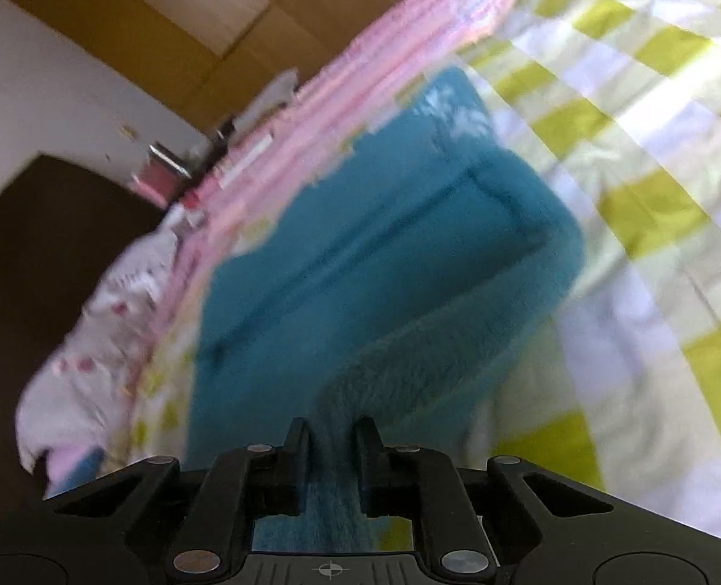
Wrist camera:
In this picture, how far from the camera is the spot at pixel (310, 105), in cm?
I'd say 105.5 centimeters.

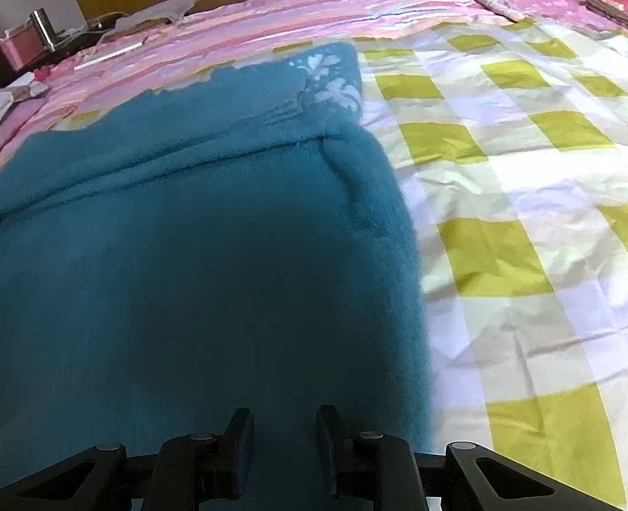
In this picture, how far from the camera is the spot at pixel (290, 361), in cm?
I'd say 17.7 centimeters.

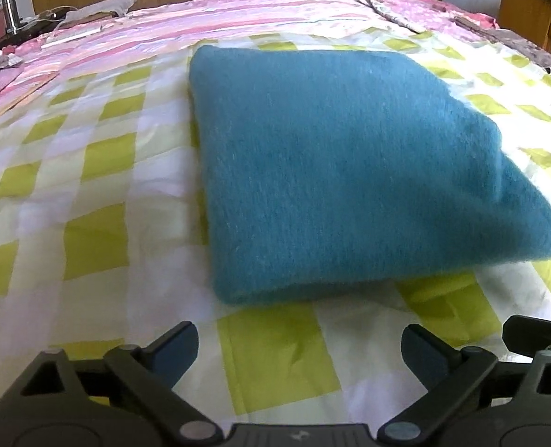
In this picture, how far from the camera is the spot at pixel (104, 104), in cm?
I'd say 39.6 centimeters.

